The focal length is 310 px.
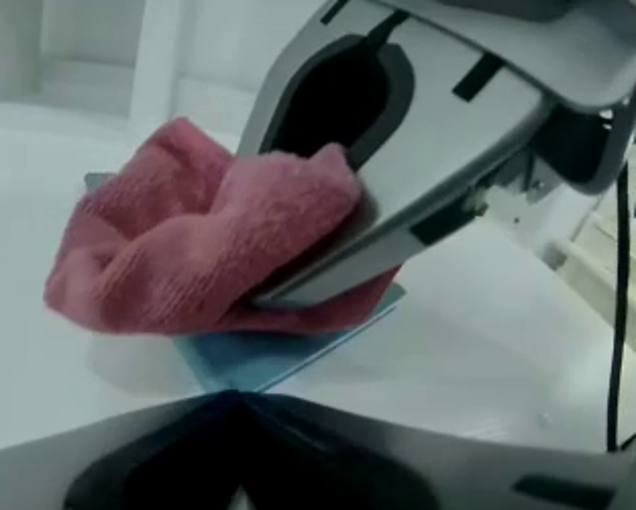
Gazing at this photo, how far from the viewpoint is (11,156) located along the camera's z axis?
0.637ft

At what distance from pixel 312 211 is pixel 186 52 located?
1.914 feet

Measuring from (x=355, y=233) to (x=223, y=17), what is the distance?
58.4 cm

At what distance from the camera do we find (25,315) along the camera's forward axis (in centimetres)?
9.4

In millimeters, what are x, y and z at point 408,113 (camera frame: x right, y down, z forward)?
(30, -44, 94)

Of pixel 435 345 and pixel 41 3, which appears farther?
pixel 41 3

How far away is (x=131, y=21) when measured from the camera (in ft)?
1.299

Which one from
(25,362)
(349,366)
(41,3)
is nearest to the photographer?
(25,362)

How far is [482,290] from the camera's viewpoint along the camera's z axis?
295mm

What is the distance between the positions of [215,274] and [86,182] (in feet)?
0.642

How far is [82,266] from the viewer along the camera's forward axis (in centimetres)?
7.5

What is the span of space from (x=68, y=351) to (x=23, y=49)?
57.3 centimetres

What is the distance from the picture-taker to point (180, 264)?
81mm

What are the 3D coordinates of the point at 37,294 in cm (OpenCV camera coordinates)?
(-12.7, 2.1, 10.5)

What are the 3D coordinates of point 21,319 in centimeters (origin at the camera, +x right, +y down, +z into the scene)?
(-12.2, 3.0, 9.1)

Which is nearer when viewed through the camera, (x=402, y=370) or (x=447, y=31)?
(x=447, y=31)

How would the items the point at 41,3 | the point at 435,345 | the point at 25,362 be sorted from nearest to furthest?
the point at 25,362 < the point at 435,345 < the point at 41,3

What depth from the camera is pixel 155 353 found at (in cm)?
11.1

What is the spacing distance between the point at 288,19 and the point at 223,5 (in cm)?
12.4

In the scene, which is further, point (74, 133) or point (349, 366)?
point (74, 133)

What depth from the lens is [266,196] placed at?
0.266 feet

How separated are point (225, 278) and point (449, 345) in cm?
16.5

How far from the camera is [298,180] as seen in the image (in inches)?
3.27
